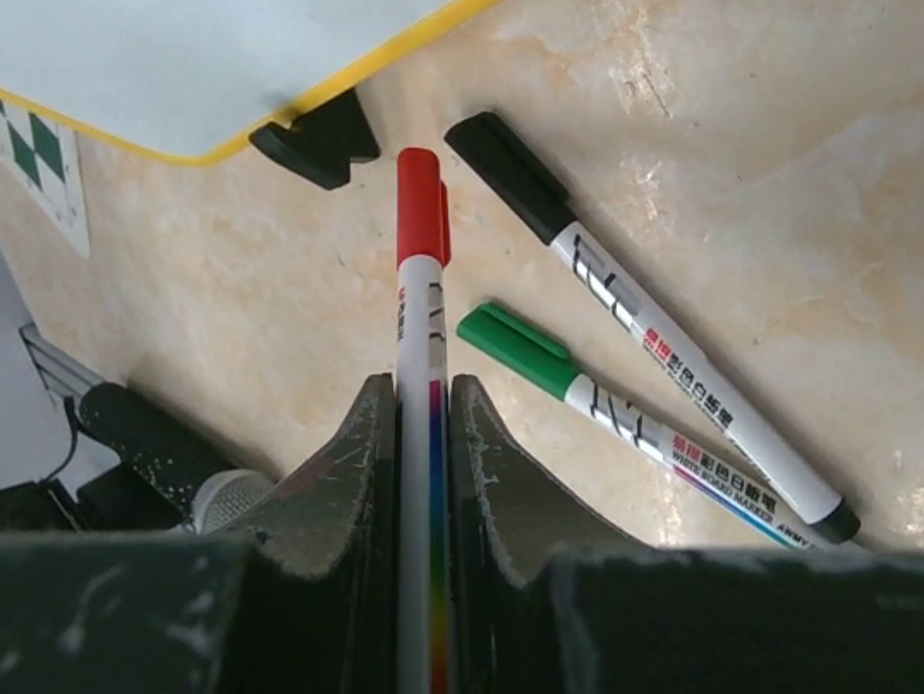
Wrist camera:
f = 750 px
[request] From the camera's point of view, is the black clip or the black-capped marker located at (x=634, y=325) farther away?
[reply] black clip
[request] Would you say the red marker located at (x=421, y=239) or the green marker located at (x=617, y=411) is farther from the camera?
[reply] green marker
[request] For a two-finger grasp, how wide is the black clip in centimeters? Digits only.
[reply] 3.1
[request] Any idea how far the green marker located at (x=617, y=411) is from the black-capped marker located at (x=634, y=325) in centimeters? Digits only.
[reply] 3.3
